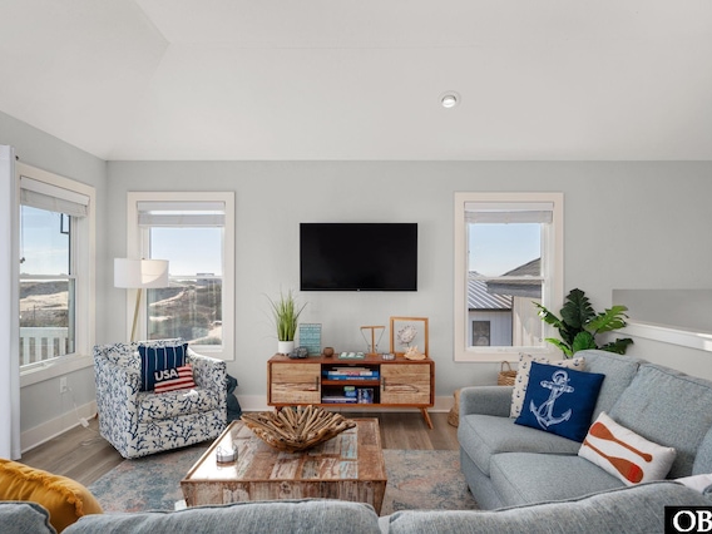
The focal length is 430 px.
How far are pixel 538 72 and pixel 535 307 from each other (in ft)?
7.16

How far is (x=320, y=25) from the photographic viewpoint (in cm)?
284

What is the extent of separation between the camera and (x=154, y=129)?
3.80 m

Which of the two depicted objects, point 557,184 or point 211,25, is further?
point 557,184

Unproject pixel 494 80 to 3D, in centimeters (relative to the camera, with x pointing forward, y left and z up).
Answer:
(329, -107, 143)

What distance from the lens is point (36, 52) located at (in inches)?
105

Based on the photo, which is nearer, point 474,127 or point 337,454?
point 337,454

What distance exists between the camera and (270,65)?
3.19 m

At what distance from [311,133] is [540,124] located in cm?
200

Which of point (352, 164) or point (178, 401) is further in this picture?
point (352, 164)

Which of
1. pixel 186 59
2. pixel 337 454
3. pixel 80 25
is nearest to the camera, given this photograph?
pixel 337 454

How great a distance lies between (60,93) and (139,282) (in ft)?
4.89

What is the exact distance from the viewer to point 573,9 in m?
2.69

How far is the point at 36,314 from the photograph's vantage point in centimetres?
341

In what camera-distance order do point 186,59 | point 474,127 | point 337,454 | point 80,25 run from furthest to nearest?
point 474,127
point 186,59
point 80,25
point 337,454

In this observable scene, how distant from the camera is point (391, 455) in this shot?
3.06 meters

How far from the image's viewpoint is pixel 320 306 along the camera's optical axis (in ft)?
13.6

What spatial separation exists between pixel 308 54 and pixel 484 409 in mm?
2689

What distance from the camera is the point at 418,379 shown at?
3.70 m

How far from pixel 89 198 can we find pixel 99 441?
2107mm

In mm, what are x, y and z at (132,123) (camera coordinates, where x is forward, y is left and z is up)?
(3732, 1950, 1251)

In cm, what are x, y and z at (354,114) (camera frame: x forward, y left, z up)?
(363, 2, 129)

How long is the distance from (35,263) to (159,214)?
1126mm
